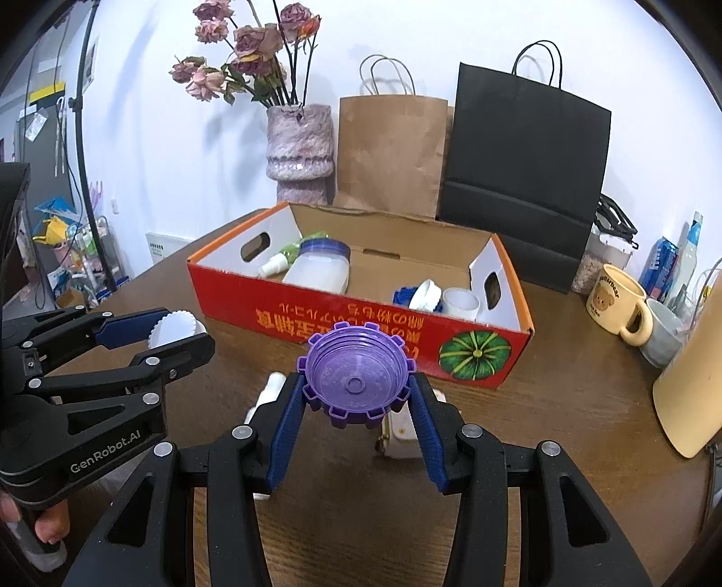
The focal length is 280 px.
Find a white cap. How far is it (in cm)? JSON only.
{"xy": [276, 263], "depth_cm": 34.2}
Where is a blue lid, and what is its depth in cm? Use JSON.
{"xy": [317, 245], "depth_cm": 31.1}
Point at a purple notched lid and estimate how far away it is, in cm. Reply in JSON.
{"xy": [357, 370], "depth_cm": 12.6}
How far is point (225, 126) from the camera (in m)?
0.56
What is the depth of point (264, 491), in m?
0.06
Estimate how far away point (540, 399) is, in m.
0.21
